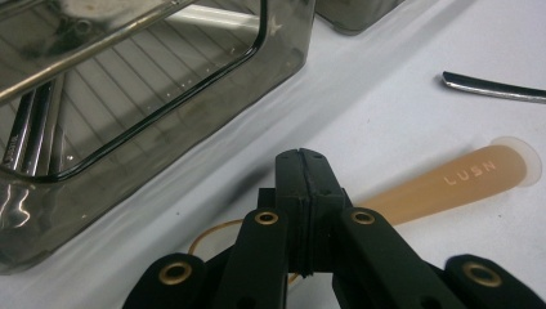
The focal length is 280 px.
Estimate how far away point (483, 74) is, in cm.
14.5
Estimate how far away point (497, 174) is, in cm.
10.7
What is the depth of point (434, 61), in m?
0.148
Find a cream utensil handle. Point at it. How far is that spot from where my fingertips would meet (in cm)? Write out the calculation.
Where the fingertips would meet: pixel (296, 173), depth ~ 11.4 cm
Cream utensil handle: pixel (501, 166), depth ~ 10.7 cm
Ahead = object depth - fingertip depth = 10.7 - 11.4 = -0.7 cm
Right of the fingertips ~ 7.8 cm
Down from the fingertips ~ -0.3 cm
Straight-line distance = sqrt(ahead**2 + right**2 + down**2) = sqrt((-0.7)**2 + 7.8**2 + (-0.3)**2) = 7.8 cm
